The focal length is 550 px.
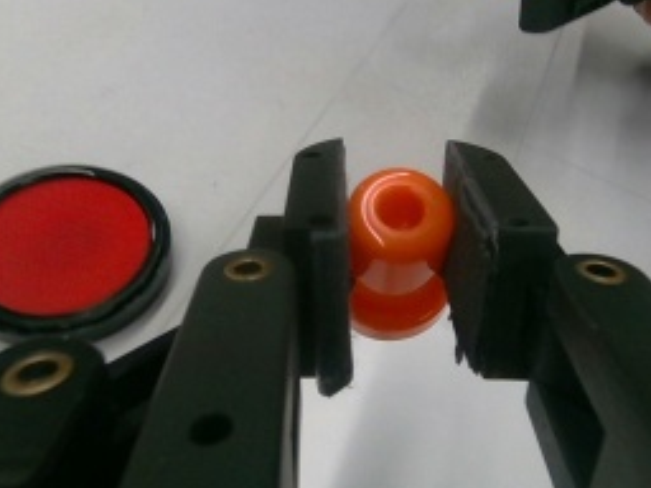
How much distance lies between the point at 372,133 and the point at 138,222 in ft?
0.381

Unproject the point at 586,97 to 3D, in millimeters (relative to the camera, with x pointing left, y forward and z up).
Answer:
(-147, 301, 82)

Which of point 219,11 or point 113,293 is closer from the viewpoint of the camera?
point 113,293

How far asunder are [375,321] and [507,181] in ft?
0.114

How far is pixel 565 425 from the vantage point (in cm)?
7.2

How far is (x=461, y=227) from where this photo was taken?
0.306 feet

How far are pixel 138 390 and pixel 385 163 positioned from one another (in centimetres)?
19.3

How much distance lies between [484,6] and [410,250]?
0.300 metres

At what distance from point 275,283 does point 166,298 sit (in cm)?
13.3

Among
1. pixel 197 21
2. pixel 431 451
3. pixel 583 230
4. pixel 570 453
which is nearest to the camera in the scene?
pixel 570 453

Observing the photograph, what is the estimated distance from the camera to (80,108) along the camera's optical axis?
241mm

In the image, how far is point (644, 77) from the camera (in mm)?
322

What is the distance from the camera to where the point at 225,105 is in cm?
25.5

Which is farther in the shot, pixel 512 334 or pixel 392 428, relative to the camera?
pixel 392 428

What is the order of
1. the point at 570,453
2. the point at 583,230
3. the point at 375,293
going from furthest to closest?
the point at 583,230, the point at 375,293, the point at 570,453

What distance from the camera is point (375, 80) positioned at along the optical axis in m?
0.282

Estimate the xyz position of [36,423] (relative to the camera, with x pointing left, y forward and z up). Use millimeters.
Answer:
(27, 53, -17)

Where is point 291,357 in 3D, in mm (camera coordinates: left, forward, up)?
(4, 63, -13)

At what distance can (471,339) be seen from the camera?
0.086 m

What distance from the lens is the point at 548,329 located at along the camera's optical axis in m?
0.077

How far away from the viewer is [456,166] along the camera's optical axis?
0.331 ft

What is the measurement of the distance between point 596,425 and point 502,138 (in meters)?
0.221

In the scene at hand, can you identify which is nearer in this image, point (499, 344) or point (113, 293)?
point (499, 344)
